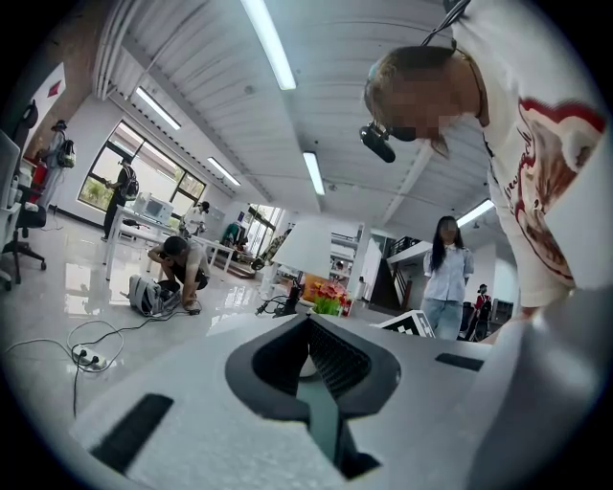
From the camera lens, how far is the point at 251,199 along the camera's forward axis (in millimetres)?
5147

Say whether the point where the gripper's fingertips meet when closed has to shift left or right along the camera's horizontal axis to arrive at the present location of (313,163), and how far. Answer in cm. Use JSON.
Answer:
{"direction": "right", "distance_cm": 12.6}

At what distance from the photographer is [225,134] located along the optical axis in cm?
235.9

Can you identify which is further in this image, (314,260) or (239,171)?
(239,171)

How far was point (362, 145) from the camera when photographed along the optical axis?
1945 mm

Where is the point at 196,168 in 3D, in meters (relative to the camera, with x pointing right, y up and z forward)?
(-3.437, 2.375, 3.622)

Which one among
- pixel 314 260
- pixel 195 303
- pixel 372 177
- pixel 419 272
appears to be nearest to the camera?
pixel 314 260

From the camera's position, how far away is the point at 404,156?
5.914ft

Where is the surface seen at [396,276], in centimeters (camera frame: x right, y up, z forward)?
(379.1, -136.0, 540.4)

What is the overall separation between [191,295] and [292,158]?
2941 mm

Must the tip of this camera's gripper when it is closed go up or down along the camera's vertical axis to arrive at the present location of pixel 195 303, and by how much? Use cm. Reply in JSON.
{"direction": "down", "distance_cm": 69.0}

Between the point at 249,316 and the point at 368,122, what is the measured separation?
2.423 m

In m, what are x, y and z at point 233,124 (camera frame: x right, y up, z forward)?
(-1.365, 2.251, 2.093)

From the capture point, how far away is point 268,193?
4710mm

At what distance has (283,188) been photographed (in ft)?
13.308

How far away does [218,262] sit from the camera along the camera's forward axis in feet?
15.153

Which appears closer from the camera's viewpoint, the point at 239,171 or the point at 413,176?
the point at 413,176

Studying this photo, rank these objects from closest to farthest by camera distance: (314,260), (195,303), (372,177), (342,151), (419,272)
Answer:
(314,260)
(195,303)
(342,151)
(372,177)
(419,272)

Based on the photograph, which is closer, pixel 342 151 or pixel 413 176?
pixel 413 176

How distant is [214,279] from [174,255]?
2167 millimetres

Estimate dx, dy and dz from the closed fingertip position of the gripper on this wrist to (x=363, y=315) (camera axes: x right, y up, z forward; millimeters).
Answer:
(1607, -1951, 3520)

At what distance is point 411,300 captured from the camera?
462.6cm

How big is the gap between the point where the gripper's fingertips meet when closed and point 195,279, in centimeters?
176.5

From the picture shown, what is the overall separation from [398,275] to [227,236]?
728.6cm

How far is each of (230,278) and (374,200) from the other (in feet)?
14.135

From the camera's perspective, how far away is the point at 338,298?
1.390 feet

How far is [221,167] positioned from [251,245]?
3802 millimetres
